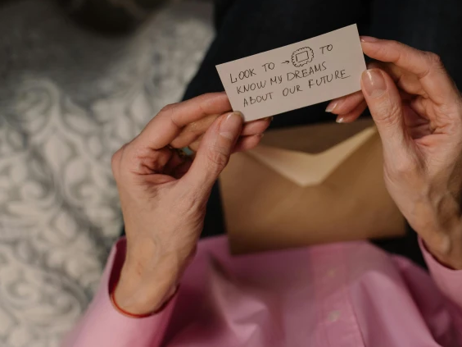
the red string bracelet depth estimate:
63 centimetres
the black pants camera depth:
86 centimetres
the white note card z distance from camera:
59 centimetres
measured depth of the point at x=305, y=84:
59 centimetres
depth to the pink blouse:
69 centimetres
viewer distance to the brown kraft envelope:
71 centimetres
